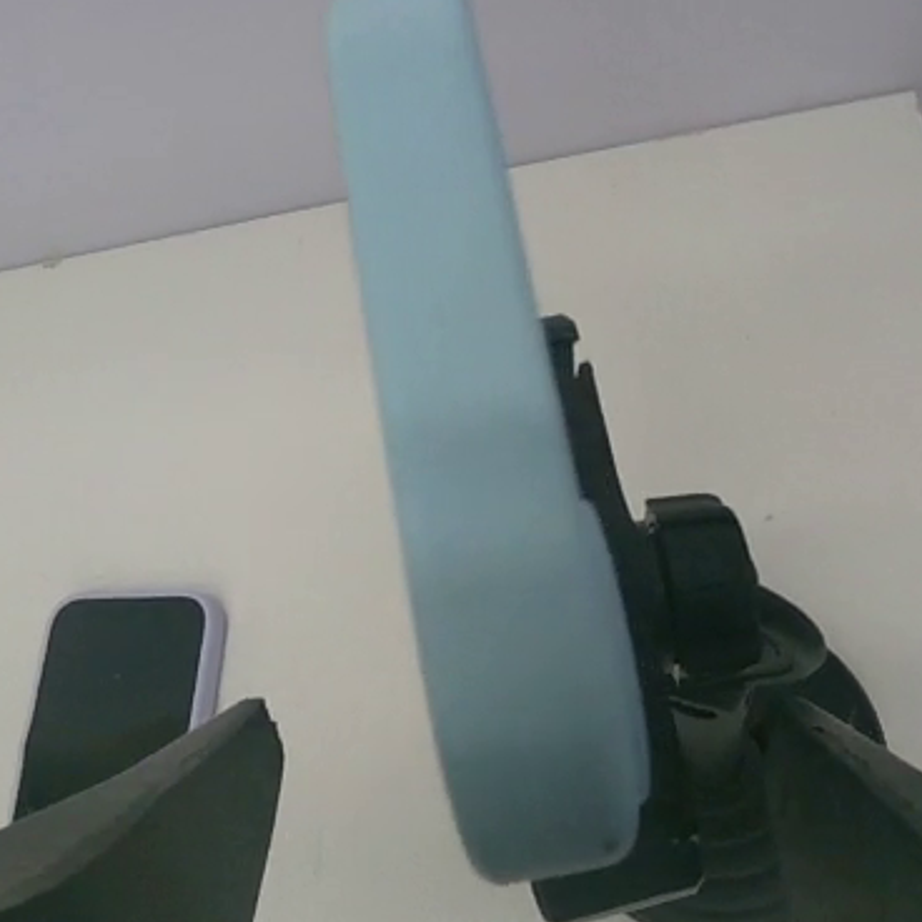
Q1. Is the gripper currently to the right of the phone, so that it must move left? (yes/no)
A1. Yes.

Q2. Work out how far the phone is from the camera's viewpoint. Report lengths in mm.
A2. 381

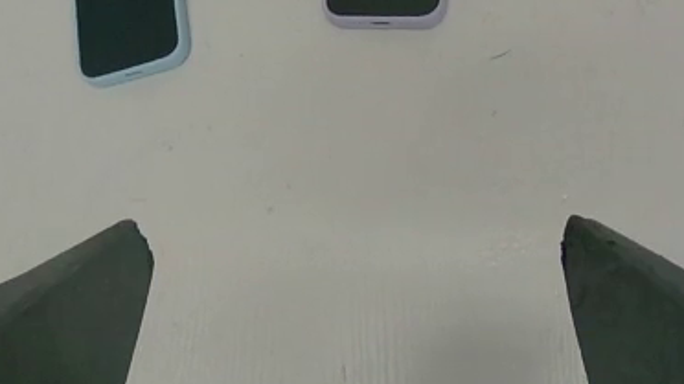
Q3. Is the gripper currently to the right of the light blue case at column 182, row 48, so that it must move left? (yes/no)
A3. Yes.

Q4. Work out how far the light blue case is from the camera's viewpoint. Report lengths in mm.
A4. 454

